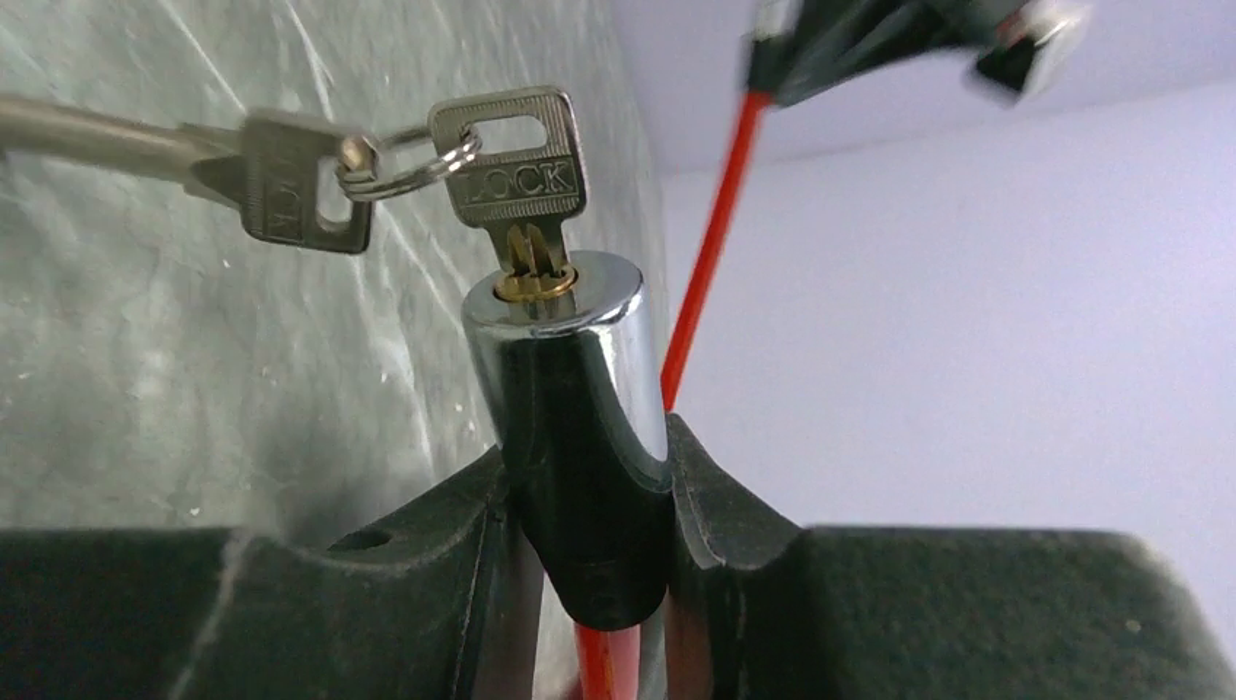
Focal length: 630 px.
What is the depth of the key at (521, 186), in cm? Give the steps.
Real size ≈ 1.7 cm
Edge pixels: (452, 201), (584, 173)
Size in pixels = √((584 - 452)² + (201 - 173)²) = 135 px
Depth = focal length · real size / size in pixels = 630 · 1.7 / 135 = 7.9 cm
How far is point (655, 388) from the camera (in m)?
0.093
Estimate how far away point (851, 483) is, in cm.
54.3
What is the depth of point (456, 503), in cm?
8.9
